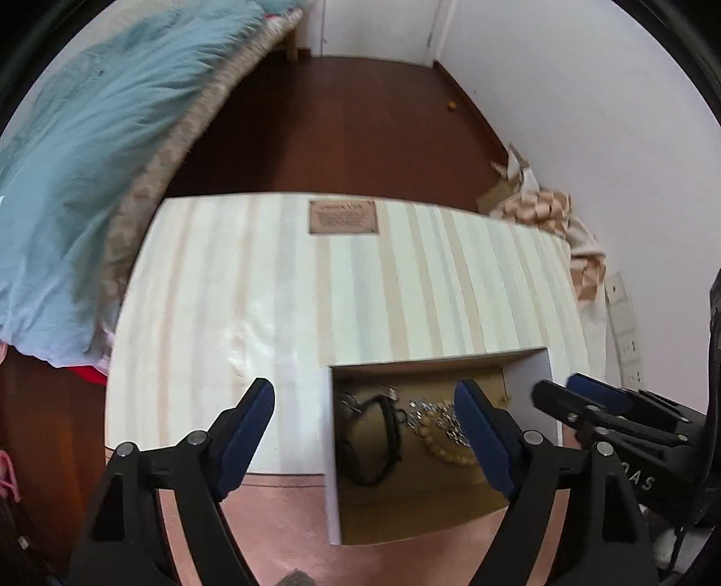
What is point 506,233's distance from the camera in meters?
0.31

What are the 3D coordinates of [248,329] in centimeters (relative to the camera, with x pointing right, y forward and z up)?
(-10.1, 23.2, -2.1)

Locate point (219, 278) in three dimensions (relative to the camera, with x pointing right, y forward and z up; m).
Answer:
(-0.140, 0.245, 0.026)

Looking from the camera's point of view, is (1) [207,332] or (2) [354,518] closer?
(2) [354,518]

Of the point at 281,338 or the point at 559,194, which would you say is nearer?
the point at 281,338

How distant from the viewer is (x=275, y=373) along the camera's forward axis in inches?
8.71

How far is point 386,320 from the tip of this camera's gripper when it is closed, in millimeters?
123

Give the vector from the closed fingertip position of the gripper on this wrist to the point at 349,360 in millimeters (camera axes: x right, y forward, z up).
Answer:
(-11, 103, -12)

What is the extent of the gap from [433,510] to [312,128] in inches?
49.57

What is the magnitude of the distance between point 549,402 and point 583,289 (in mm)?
632

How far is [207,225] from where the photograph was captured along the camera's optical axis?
265 mm

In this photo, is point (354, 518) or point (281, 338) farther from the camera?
point (281, 338)

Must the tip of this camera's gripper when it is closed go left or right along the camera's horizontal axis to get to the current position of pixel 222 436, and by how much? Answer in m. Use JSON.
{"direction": "left", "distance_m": 0.044}

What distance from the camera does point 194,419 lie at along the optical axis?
0.641 feet

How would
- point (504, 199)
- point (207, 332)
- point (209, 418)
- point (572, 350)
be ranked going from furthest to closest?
point (504, 199) → point (572, 350) → point (207, 332) → point (209, 418)

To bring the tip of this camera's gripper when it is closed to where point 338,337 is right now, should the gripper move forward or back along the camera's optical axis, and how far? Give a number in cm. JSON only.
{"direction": "forward", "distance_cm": 10.9}

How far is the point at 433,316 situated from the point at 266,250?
0.578ft

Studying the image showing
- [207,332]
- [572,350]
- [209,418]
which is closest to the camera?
[209,418]

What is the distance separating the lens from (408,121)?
3.590 feet

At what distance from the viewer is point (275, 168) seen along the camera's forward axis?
2.890 feet

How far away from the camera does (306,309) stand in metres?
0.25

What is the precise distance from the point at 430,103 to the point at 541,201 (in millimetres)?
1070

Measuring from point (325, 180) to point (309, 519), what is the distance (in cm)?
93.7

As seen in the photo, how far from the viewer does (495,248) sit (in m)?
0.30

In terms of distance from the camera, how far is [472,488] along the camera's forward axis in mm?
198

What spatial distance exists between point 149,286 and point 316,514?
0.28m

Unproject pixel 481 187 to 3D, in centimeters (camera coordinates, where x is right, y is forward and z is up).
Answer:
(48.8, 98.1, 48.1)
